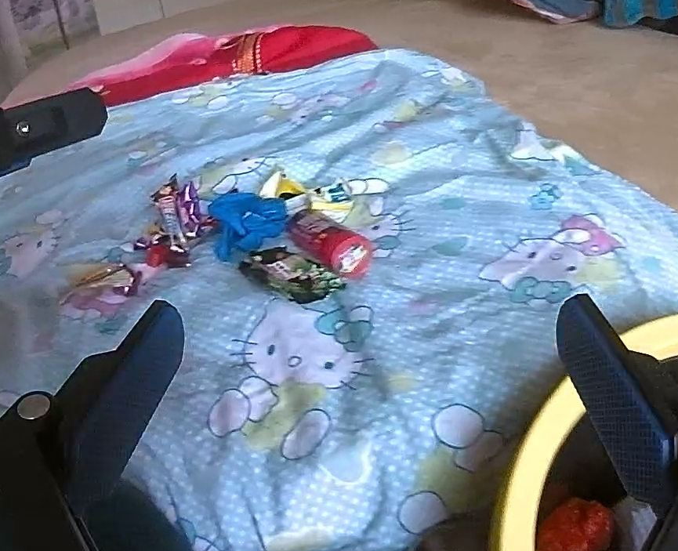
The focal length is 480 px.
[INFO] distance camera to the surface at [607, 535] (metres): 0.318
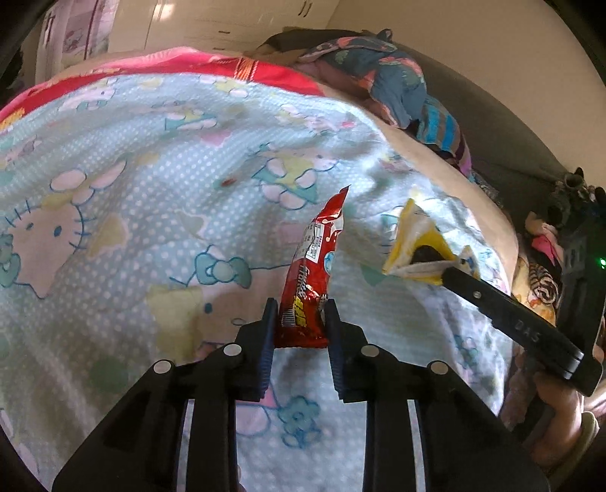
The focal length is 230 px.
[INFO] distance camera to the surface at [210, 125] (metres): 0.224
